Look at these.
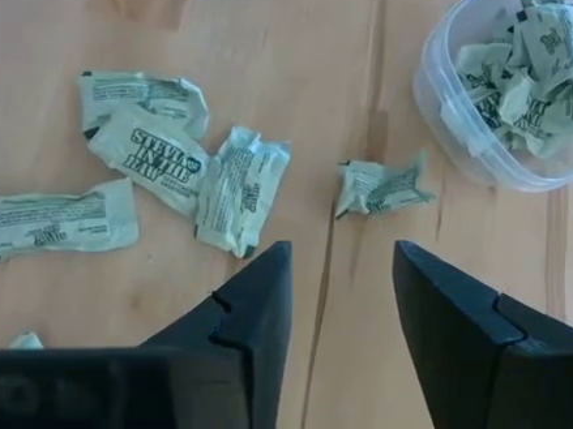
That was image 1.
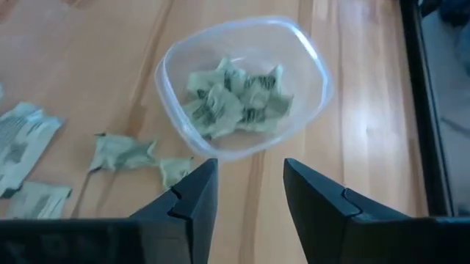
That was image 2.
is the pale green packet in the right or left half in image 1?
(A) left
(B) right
(A) left
